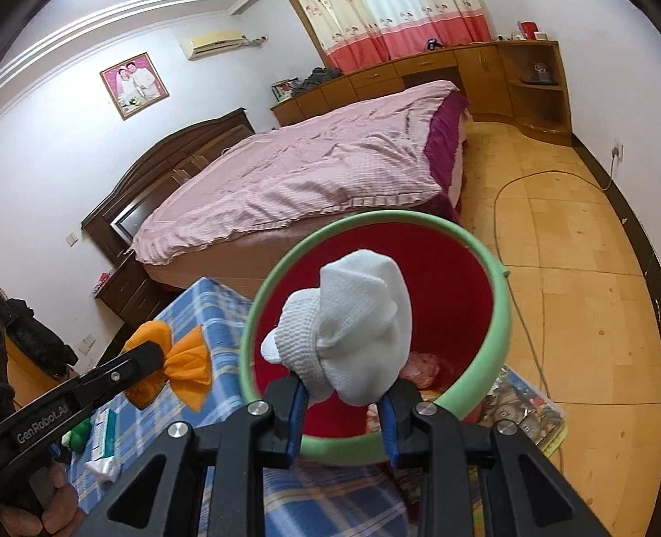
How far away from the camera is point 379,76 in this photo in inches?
88.83

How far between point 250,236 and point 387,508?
2.555ft

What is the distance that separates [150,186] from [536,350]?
2698 mm

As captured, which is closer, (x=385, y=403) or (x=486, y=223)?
(x=385, y=403)

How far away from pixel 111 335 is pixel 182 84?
2.50 metres

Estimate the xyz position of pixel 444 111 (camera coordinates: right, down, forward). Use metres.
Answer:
(0.543, -0.781, 1.089)

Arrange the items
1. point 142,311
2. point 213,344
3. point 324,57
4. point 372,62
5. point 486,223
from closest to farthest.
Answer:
point 213,344
point 486,223
point 142,311
point 372,62
point 324,57

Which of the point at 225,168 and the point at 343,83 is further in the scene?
the point at 343,83

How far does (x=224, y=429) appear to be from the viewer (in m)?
0.07

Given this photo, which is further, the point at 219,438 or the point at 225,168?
the point at 225,168

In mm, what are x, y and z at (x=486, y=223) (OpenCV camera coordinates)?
(694, -215, 1069)

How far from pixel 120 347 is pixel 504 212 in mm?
2788

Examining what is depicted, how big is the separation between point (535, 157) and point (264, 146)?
6.630ft

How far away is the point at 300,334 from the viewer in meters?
0.09

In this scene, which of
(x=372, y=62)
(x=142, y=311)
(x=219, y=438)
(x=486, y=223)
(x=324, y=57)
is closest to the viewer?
(x=219, y=438)

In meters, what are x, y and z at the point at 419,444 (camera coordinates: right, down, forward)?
(0.026, 0.051, 0.064)

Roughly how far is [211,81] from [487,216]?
302.9 cm

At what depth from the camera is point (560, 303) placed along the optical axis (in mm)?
642

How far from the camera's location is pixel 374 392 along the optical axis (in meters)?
0.09

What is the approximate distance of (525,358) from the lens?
59.2 centimetres

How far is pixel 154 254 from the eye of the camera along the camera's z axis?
1.40 metres

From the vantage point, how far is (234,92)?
2.58 m

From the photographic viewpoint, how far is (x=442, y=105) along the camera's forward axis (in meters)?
1.11
